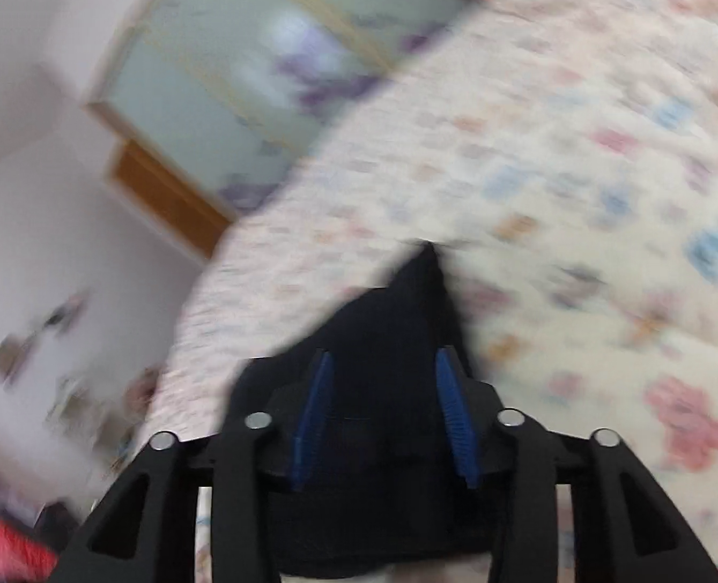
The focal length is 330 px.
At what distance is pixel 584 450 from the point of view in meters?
0.064

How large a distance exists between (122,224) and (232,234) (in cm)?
241.9

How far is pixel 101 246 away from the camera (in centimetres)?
245.7

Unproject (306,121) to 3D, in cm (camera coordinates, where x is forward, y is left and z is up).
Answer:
(198.4, 36.8, 112.3)

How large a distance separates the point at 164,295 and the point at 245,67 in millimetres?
2211

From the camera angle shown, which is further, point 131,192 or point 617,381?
point 131,192

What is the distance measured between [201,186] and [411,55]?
5.984 ft

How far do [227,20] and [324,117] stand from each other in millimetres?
1017

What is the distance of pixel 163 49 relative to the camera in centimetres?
156.4

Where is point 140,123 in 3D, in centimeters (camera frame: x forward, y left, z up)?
(193.9, 176.2, 127.9)

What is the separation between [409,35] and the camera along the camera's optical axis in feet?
5.114

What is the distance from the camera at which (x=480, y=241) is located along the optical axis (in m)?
0.252

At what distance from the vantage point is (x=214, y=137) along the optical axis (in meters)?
2.057

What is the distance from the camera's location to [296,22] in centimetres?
152.7

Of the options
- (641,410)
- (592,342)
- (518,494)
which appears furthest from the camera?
(592,342)

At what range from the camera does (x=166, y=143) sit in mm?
2073

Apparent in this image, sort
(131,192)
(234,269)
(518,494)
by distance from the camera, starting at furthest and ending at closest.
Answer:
(131,192), (234,269), (518,494)

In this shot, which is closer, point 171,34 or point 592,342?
point 592,342

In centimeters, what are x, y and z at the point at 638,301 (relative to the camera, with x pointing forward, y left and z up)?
(12.4, -14.2, -0.7)

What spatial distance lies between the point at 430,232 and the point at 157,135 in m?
2.632

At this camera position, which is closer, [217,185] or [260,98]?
[260,98]

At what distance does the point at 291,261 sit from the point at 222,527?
0.580 m

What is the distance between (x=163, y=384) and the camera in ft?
2.832
